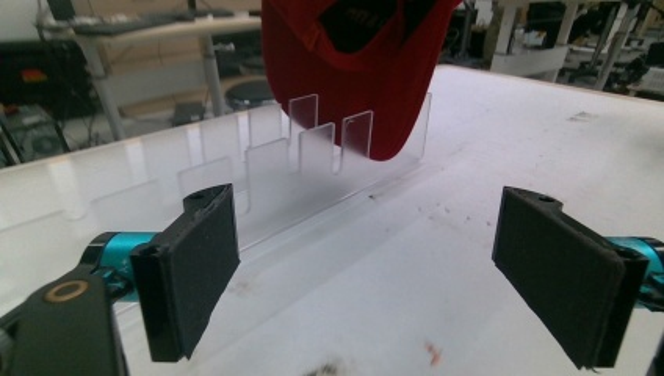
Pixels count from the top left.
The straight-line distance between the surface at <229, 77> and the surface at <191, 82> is 0.70 metres.
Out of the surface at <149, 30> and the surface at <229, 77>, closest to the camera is the surface at <149, 30>.
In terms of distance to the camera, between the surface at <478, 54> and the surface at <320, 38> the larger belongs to the surface at <478, 54>.
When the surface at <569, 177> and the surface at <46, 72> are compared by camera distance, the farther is the surface at <46, 72>.
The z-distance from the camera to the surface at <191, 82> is 1.85 metres.
